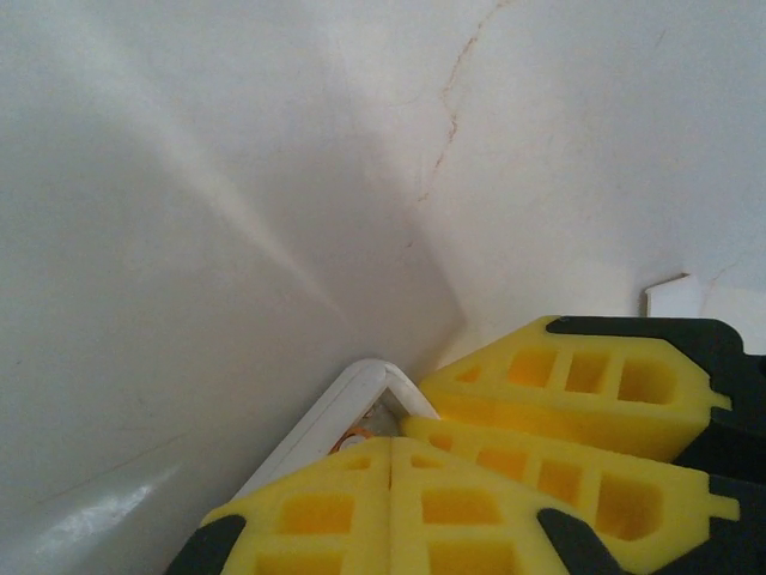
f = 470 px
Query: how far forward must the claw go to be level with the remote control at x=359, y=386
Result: 1.7cm
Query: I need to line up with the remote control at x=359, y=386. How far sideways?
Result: left: 0.7cm
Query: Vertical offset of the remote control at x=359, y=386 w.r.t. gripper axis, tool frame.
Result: up: 0.6cm
